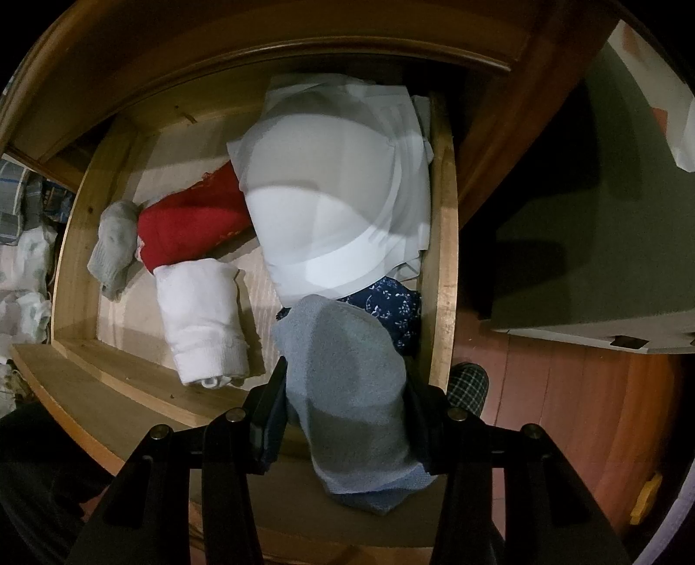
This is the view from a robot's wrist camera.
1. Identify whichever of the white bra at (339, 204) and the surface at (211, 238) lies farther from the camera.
The surface at (211, 238)
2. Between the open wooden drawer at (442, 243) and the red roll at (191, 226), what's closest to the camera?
The open wooden drawer
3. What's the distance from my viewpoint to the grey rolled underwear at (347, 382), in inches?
3.6 in
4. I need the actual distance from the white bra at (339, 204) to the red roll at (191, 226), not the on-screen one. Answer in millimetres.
106 mm
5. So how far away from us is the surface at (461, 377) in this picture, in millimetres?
379 mm
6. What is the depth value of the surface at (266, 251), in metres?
0.149 m
